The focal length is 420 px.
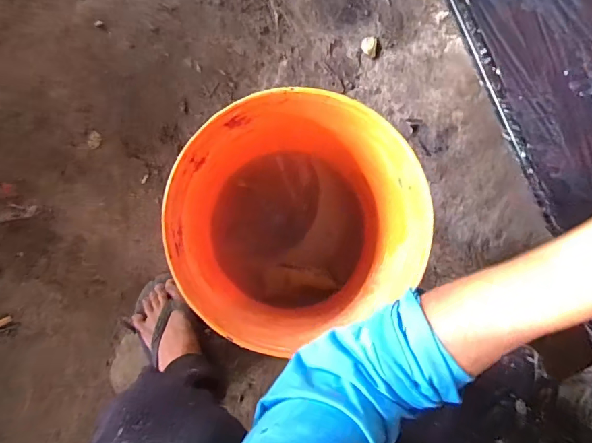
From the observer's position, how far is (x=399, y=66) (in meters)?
0.82

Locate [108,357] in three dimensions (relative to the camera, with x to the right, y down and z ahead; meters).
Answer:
(-0.343, 0.249, 0.772)

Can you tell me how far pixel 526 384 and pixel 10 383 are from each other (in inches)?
33.55

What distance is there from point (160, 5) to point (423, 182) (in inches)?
23.79

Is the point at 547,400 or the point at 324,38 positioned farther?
the point at 324,38

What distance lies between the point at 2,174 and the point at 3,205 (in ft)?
0.18

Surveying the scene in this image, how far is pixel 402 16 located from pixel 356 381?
2.426 feet

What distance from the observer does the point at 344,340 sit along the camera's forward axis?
382 millimetres

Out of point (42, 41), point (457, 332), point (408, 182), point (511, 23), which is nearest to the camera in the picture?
point (457, 332)

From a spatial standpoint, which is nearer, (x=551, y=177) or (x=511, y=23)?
(x=511, y=23)

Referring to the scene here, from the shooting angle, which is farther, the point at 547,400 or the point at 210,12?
the point at 210,12

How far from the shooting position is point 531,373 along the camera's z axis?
548 millimetres

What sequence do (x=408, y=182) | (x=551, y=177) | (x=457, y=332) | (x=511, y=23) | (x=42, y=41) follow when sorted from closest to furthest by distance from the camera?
(x=457, y=332)
(x=511, y=23)
(x=551, y=177)
(x=408, y=182)
(x=42, y=41)

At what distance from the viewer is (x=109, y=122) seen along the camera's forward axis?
77.1cm

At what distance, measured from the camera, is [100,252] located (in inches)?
30.68

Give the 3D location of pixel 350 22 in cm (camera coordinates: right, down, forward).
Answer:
(10.5, -38.6, 81.8)

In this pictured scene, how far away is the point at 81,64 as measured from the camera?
30.39 inches

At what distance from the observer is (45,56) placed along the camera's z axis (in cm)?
75.4

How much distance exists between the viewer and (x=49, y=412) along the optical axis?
0.78m

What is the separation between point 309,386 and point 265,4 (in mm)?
706

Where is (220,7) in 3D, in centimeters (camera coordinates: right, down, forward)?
(-14.0, -40.0, 78.8)

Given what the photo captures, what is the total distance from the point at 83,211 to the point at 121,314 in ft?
0.66

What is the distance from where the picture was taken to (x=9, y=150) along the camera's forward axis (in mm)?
772
